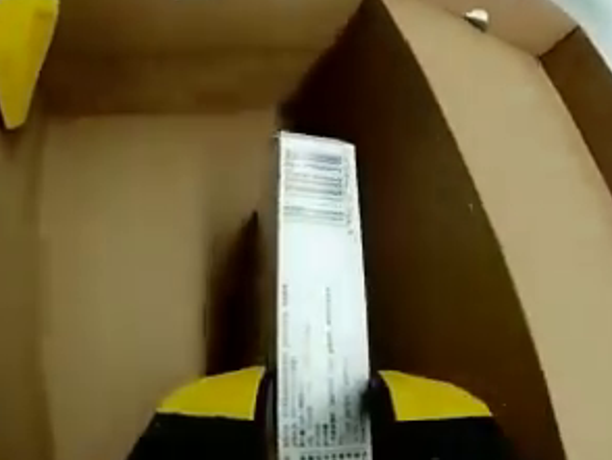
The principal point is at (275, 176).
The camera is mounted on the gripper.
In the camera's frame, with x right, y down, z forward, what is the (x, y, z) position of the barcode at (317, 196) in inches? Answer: (0.1, 0.2, 5.6)
